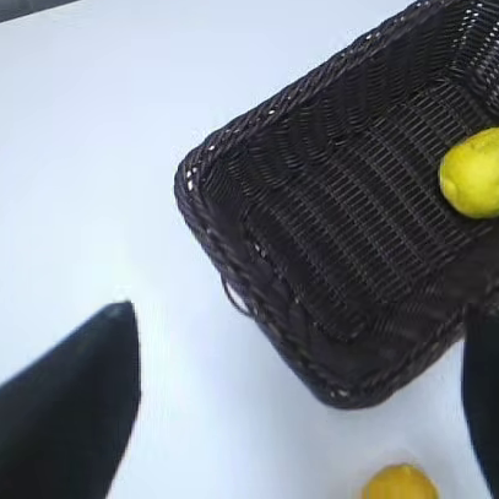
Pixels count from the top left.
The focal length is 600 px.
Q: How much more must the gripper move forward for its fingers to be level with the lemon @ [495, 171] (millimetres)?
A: 338 millimetres
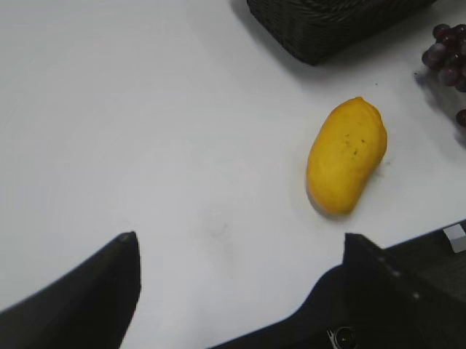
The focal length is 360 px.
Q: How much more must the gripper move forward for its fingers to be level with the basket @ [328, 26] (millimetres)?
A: 283 millimetres
